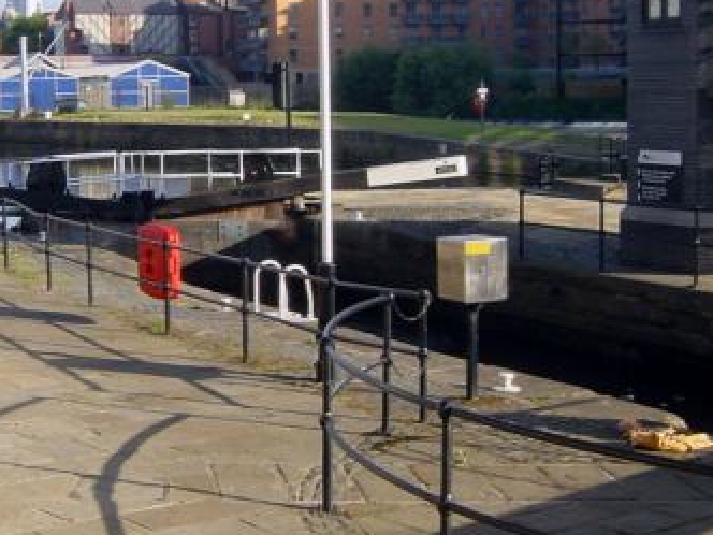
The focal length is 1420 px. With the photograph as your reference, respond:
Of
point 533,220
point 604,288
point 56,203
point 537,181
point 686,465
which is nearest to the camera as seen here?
point 686,465

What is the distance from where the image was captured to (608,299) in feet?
66.8

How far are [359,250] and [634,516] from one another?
1881 centimetres

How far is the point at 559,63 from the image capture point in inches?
906

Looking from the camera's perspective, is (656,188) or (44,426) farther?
(656,188)

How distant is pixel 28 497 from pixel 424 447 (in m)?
2.79

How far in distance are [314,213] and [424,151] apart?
31.2 meters

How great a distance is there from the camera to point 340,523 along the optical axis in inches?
310

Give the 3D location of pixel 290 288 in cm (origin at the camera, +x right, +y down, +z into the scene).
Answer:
(-110, 36, 2374)

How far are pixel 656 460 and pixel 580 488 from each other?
11.4 ft

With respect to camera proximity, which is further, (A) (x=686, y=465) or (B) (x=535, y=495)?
(B) (x=535, y=495)

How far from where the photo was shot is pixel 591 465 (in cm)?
939

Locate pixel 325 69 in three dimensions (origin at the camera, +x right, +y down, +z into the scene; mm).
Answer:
(-273, -1738, 12412)

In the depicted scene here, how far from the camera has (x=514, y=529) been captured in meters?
5.93

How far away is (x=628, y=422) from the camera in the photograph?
10.8m

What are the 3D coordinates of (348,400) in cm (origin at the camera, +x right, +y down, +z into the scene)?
(-6, 106, 1134)

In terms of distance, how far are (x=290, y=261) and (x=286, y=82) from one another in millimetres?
5984

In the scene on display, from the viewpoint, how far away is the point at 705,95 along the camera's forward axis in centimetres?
2011

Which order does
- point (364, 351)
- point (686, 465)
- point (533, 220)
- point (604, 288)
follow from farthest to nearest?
point (533, 220), point (604, 288), point (364, 351), point (686, 465)

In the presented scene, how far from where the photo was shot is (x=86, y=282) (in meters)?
17.7

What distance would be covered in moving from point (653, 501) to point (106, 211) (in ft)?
77.6

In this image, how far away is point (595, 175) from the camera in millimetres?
41194

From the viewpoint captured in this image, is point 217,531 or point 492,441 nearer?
point 217,531
